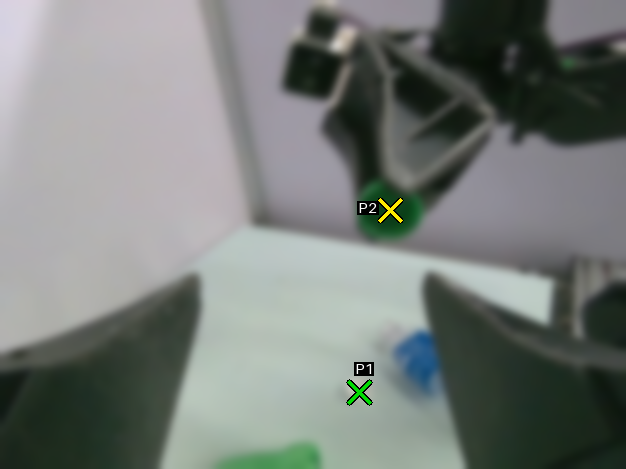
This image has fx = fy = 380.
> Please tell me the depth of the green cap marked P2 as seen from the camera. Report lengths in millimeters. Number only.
192
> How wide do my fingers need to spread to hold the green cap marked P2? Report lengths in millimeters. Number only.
32
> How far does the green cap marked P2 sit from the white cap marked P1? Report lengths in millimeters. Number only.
380
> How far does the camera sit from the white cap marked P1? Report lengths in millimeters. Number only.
502
